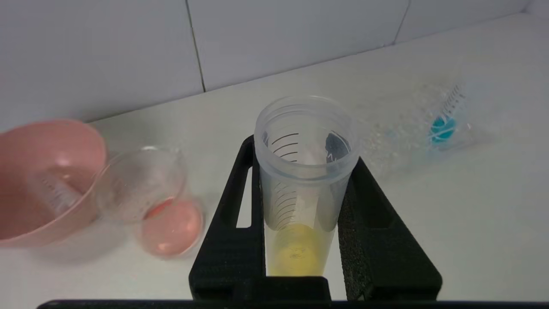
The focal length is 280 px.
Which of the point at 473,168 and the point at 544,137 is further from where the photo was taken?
the point at 544,137

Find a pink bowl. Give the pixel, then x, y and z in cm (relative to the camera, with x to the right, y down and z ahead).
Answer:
(47, 180), at (-27.9, 3.4, 34.2)

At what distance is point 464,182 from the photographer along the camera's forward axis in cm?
37.9

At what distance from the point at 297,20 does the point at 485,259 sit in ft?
1.357

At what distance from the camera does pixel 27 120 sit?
0.380 m

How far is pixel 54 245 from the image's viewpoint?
0.317 meters

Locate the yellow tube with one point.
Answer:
(300, 201)

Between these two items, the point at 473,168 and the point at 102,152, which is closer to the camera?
the point at 102,152

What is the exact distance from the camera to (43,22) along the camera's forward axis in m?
0.306

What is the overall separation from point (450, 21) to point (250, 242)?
729 mm

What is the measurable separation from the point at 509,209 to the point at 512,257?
6.7cm

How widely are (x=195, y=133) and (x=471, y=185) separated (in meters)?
0.399

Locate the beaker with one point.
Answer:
[143, 189]

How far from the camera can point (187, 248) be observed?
317 millimetres

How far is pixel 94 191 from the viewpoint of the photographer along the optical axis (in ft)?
0.902

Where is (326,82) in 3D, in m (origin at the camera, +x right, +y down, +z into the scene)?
(0.098, -0.126, 0.498)

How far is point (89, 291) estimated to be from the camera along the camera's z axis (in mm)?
289

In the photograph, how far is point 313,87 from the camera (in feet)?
1.599

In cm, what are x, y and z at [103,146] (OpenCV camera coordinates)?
(-18.7, -0.7, 30.6)

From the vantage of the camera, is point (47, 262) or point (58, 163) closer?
point (47, 262)
